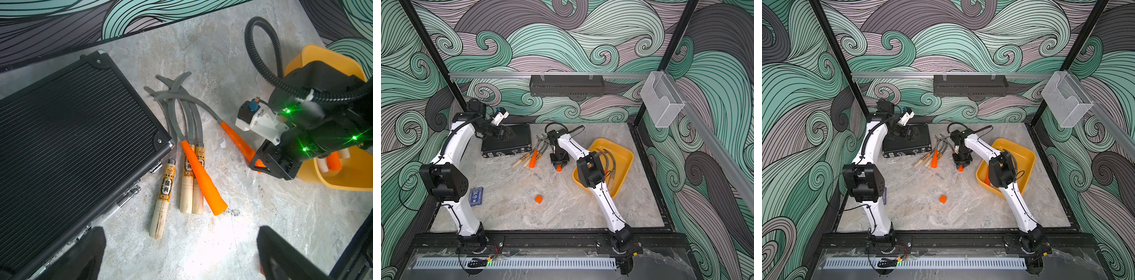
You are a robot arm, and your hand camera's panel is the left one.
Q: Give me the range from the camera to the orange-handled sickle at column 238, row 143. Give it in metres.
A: 0.376
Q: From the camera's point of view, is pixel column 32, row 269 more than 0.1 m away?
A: yes
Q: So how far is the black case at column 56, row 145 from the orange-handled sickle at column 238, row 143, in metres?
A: 0.348
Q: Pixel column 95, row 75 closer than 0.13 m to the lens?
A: no
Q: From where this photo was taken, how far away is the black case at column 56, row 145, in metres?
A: 0.220
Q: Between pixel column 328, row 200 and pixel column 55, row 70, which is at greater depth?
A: pixel column 328, row 200
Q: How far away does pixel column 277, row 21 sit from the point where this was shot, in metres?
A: 0.528
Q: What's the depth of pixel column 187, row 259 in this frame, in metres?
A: 0.304
